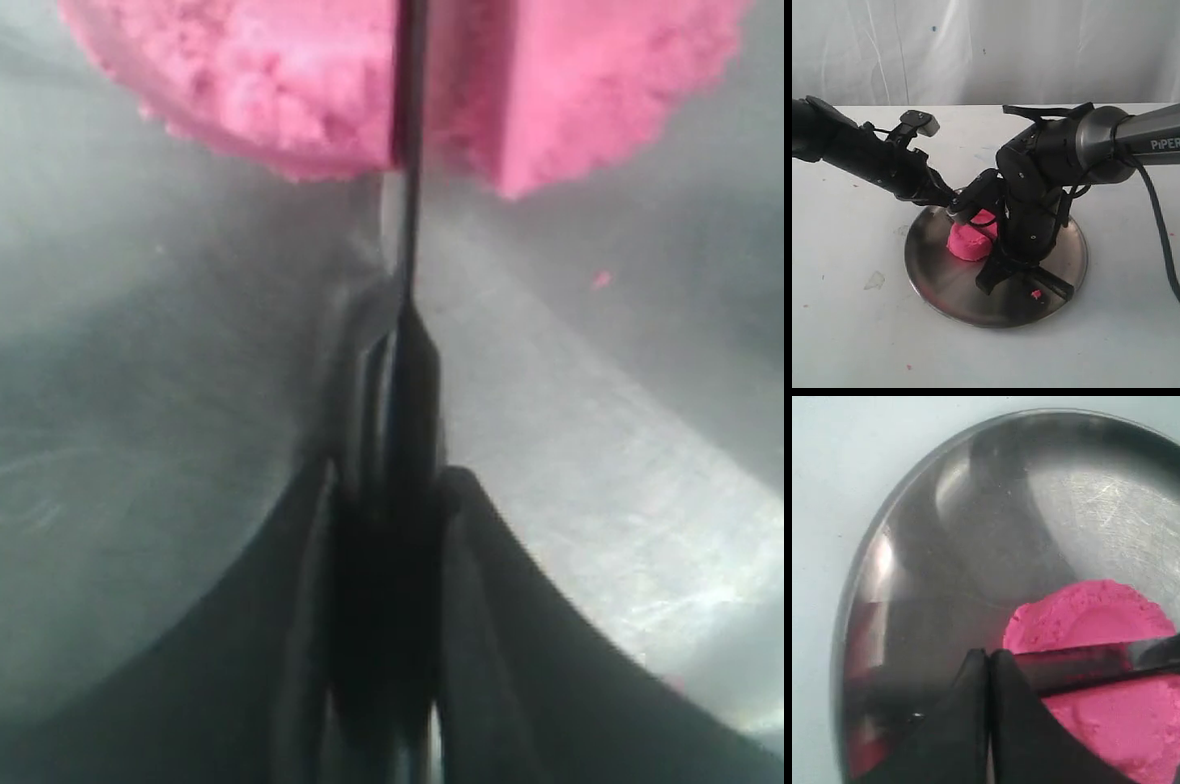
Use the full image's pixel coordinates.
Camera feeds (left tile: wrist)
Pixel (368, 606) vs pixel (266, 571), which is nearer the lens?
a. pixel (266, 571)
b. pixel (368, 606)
a.
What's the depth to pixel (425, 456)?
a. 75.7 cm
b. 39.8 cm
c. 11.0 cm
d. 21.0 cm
c.
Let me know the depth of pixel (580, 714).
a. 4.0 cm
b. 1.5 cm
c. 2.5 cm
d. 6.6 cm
d.
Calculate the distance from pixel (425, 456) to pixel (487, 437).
1.7 cm
